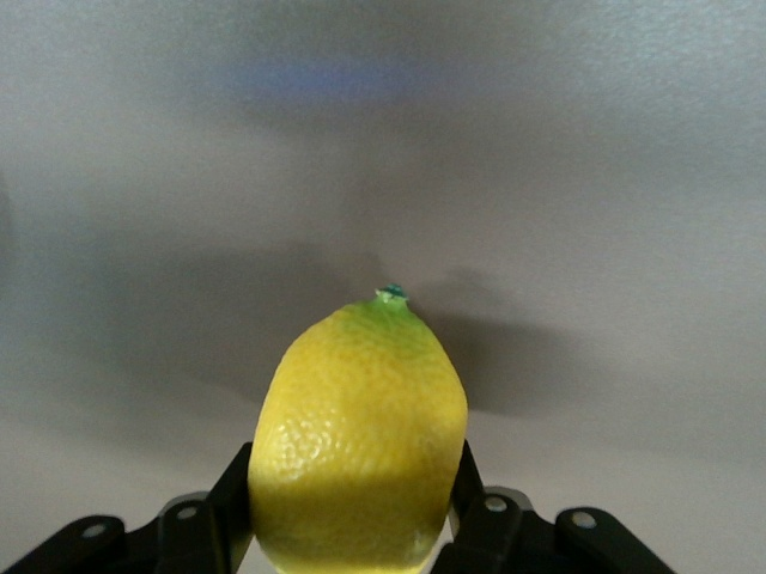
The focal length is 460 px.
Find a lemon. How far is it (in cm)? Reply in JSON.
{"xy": [360, 431], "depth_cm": 11.1}
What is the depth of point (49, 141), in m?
0.157
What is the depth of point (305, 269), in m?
0.161
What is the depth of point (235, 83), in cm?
13.5
